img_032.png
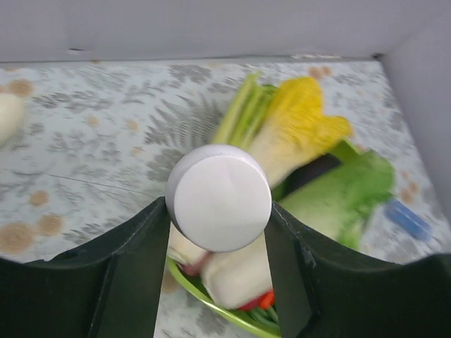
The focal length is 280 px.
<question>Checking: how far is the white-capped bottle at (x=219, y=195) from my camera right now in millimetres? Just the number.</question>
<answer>108</answer>
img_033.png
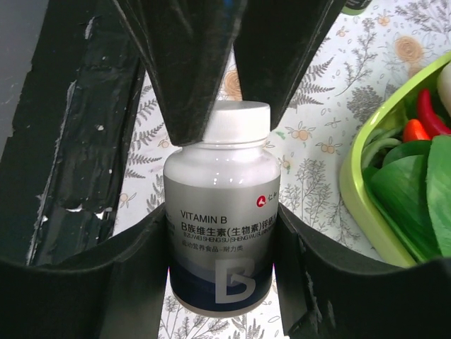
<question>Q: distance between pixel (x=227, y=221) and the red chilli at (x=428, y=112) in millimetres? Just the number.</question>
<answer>269</answer>
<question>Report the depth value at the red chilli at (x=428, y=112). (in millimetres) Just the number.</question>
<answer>269</answer>
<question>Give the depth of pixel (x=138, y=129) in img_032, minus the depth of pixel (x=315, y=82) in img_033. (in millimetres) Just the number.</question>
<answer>93</answer>
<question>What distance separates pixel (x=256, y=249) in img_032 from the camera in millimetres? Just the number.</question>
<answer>322</answer>
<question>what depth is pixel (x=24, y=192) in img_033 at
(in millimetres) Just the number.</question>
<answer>290</answer>
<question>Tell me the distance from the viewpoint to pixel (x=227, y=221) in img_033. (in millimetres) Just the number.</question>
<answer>103</answer>
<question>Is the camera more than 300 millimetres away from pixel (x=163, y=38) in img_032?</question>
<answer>yes</answer>
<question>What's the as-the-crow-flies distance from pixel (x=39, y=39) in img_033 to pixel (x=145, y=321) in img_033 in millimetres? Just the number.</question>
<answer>371</answer>
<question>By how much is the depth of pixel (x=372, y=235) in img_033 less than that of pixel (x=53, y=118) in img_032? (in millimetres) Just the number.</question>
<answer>121</answer>
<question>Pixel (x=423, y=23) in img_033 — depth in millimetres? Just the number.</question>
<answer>383</answer>
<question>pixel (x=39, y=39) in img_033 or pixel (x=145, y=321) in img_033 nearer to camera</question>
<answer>pixel (x=145, y=321) in img_033</answer>
